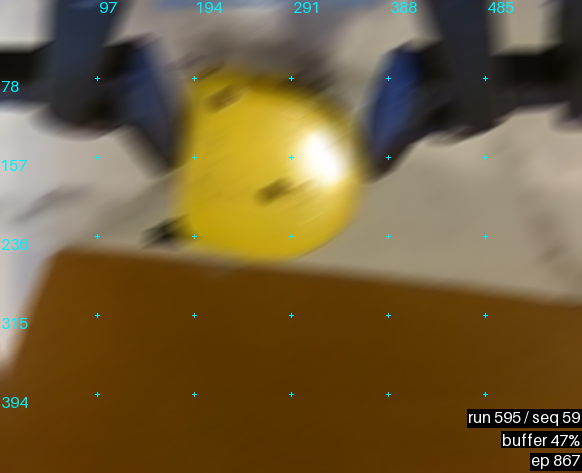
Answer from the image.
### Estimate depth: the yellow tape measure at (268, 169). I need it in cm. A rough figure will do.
Approx. 14 centimeters

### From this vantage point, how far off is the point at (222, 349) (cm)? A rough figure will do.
Approx. 19 centimeters

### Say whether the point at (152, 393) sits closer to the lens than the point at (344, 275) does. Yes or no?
Yes

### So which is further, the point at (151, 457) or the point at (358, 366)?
The point at (358, 366)

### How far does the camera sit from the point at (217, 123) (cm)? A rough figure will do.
Approx. 14 centimeters

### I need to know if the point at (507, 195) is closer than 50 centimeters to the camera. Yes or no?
Yes

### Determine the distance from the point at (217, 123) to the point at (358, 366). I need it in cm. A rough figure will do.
Approx. 10 centimeters

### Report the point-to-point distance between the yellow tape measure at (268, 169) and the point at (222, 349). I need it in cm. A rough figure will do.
Approx. 7 centimeters

